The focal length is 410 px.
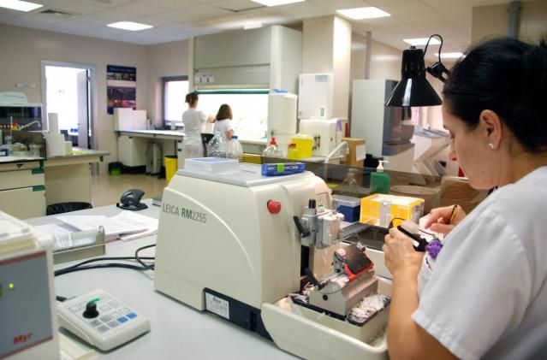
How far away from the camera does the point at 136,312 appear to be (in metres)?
1.09

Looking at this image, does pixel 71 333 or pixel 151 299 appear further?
pixel 151 299

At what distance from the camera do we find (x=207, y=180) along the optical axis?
117 centimetres

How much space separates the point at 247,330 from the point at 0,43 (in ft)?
23.1

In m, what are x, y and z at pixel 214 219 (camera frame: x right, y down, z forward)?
(-0.16, 0.10, 1.09)

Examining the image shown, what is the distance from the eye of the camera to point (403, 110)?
5.89 meters

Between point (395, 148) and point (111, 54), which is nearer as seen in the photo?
point (395, 148)

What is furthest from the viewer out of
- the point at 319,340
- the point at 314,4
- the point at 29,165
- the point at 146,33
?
the point at 146,33

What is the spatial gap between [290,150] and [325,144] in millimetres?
682

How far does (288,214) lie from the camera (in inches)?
43.3

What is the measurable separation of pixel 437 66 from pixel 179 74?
6.94m

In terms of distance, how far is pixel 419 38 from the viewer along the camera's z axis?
22.1 ft

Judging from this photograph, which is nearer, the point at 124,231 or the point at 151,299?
the point at 151,299

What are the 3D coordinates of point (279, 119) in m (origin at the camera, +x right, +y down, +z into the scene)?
(0.07, -0.69, 4.68)

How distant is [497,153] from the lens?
761 millimetres

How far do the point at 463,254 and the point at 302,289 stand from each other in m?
0.54

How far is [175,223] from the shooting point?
1.20 m

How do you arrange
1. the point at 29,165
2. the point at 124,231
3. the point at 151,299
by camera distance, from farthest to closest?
the point at 29,165
the point at 124,231
the point at 151,299

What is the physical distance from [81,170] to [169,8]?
2276 millimetres

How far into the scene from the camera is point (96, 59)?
742 centimetres

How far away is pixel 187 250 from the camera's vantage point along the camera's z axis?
1170mm

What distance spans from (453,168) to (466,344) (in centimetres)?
730

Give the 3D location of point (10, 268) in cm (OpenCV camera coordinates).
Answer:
(-42, 14, 66)
